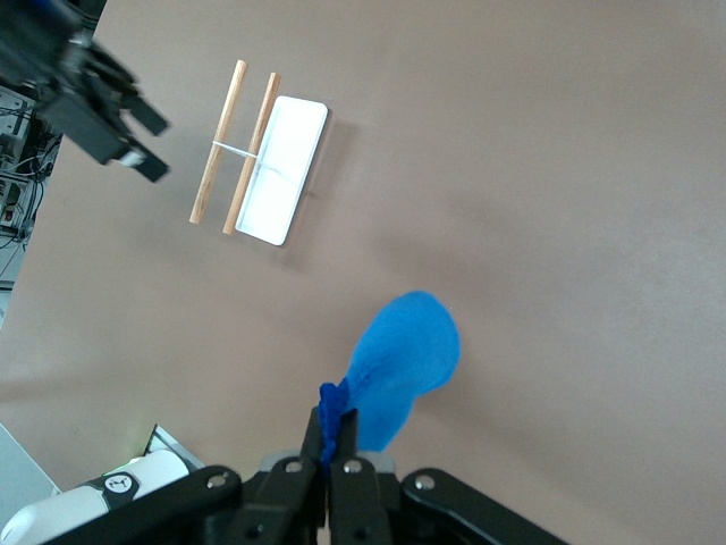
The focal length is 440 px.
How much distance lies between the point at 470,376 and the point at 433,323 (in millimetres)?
384

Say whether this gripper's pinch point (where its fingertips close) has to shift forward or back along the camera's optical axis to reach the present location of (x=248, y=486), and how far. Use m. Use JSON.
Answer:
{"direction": "back", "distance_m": 0.048}

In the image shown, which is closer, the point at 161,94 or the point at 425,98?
the point at 425,98

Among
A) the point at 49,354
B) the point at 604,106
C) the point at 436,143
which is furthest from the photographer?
the point at 49,354

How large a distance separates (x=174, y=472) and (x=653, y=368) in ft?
2.340

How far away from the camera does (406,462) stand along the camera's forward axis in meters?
0.596

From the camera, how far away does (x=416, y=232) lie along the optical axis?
622mm

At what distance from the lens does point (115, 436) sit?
0.850 meters

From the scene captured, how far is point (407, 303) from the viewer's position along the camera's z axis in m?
0.233

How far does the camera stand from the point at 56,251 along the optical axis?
0.993 meters

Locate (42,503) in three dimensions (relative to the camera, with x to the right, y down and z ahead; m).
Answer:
(-0.413, 0.293, 0.556)

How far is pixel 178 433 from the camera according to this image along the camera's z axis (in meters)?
0.779

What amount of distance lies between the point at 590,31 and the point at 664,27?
0.257ft

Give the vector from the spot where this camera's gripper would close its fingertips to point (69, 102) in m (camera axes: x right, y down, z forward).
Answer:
(-0.267, -0.220, 0.244)

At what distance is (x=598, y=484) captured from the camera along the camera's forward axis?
49.8 centimetres

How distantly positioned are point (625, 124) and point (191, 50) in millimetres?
784

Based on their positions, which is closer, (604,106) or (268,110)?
(604,106)

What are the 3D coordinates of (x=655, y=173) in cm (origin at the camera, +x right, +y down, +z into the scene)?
(33.4, -11.7, 50.2)

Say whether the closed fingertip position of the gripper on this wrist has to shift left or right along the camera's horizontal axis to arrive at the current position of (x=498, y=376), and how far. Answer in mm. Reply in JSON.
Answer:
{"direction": "right", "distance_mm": 179}

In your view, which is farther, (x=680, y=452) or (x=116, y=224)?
(x=116, y=224)

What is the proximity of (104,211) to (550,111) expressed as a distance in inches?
34.60

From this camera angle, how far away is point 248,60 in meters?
0.791

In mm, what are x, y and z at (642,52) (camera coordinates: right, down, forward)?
(330, -264, 519)

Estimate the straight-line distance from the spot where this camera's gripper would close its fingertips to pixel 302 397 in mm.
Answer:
537

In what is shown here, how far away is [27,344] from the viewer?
3.305 ft

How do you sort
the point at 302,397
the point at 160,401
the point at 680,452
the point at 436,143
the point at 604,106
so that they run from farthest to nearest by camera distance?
the point at 160,401, the point at 302,397, the point at 436,143, the point at 604,106, the point at 680,452

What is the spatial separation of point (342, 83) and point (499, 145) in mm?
280
